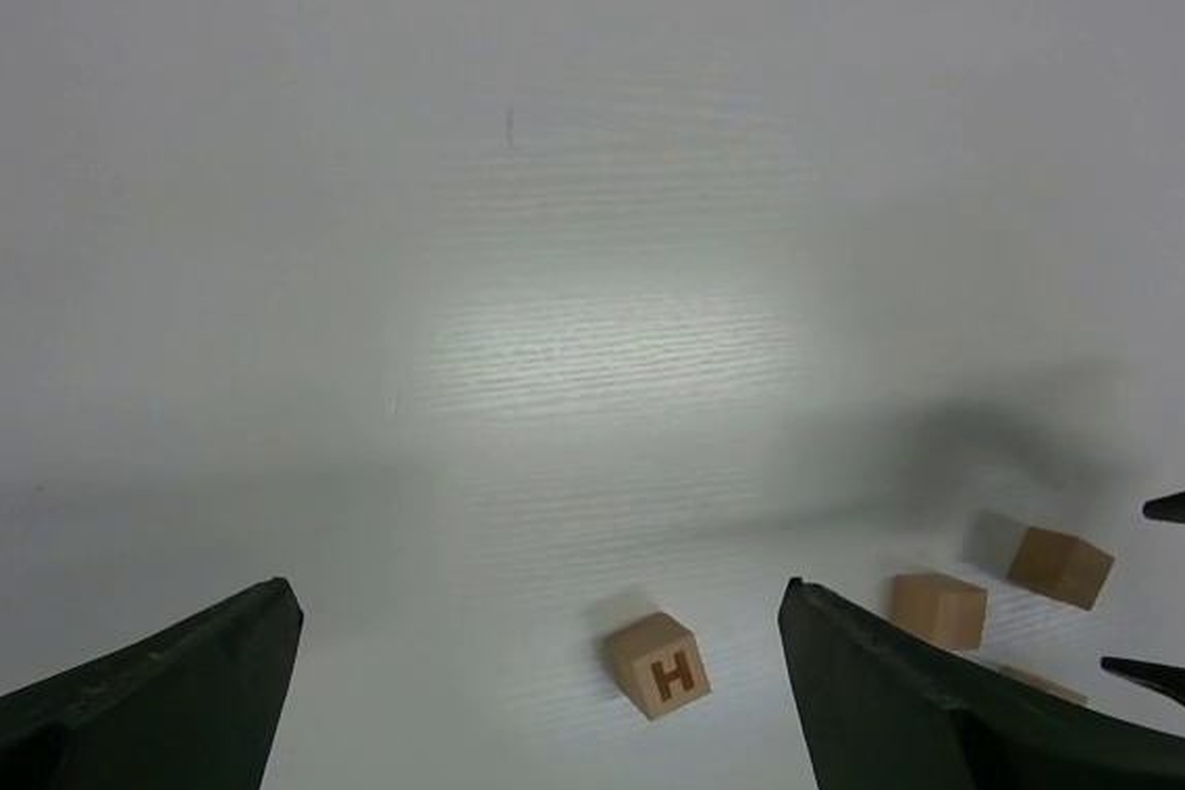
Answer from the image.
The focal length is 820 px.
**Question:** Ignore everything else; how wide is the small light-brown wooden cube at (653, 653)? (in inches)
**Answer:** About 1.4 inches.

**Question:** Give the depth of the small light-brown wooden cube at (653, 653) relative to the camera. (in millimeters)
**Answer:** Around 331 millimeters.

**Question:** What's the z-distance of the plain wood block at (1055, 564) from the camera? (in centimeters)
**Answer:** It's roughly 39.9 centimeters from the lens.

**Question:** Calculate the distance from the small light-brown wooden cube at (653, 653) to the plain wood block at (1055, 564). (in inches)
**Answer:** I get 8.6 inches.

